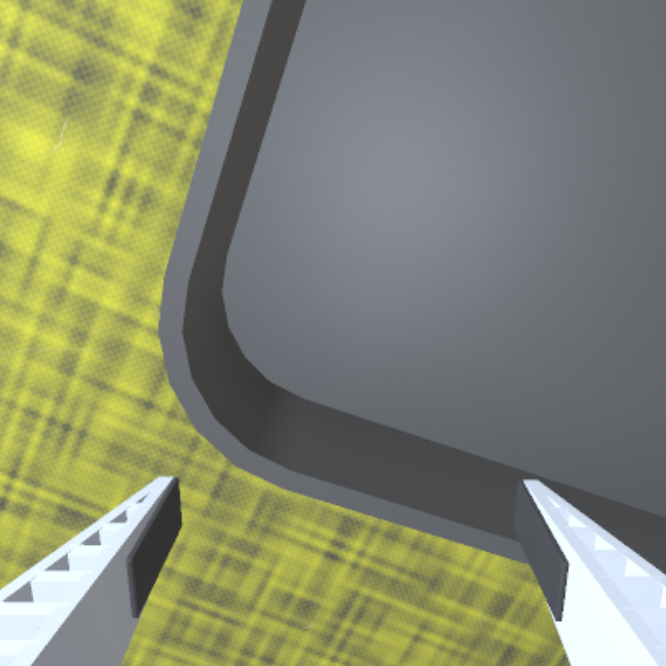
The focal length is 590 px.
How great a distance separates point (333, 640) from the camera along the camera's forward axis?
0.756 ft

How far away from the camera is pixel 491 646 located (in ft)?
0.76

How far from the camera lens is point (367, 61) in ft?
0.57

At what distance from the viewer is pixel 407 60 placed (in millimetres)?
174

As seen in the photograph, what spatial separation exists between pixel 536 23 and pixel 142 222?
0.13 metres

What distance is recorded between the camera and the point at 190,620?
228mm

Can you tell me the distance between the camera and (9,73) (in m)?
0.18

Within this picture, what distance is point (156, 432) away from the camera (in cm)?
20.8

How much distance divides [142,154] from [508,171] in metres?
0.11

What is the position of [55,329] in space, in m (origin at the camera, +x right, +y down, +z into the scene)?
(-0.092, -0.001, 0.199)

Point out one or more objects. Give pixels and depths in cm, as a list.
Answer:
- bin (523, 217): 18.6 cm

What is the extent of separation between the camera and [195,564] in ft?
0.73

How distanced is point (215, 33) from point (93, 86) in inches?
1.59

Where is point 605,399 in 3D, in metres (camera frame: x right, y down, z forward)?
(0.095, 0.023, 0.201)
